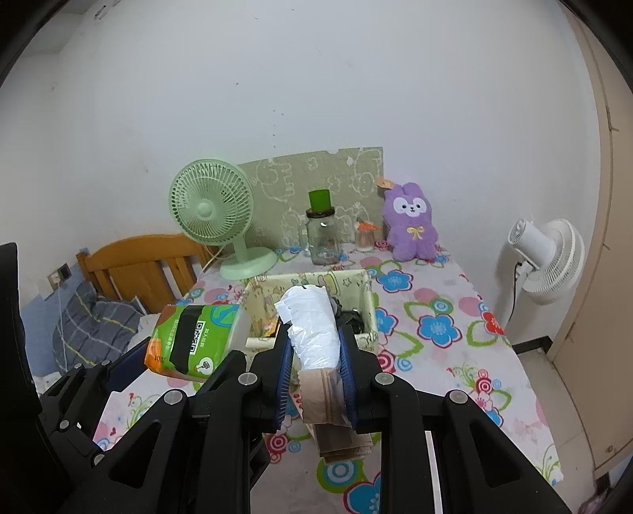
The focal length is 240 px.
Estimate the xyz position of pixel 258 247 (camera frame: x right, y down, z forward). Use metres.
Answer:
(-0.176, -0.073, 0.748)

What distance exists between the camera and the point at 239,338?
0.14 meters

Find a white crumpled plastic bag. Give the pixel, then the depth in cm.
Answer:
(312,326), 11.2 cm

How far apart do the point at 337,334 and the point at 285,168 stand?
2.129ft

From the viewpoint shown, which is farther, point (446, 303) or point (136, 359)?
point (446, 303)

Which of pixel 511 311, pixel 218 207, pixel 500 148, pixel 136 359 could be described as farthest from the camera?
pixel 511 311

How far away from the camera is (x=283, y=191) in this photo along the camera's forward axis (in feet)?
2.29

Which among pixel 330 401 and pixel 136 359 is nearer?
pixel 330 401

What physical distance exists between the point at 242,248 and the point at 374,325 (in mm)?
492

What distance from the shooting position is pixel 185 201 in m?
0.49

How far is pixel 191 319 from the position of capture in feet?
0.47

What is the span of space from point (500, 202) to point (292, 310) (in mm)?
846

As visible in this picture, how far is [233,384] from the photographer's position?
0.07 meters

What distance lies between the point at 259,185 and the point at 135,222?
0.57 m

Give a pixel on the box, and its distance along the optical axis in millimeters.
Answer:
(366, 297), 337 millimeters

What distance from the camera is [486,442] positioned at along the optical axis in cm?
4.3

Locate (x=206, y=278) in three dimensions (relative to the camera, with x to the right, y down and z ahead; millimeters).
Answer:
(-313, 23, 659)

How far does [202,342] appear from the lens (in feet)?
0.44

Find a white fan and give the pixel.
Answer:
(548, 257)

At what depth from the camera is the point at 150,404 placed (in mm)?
291
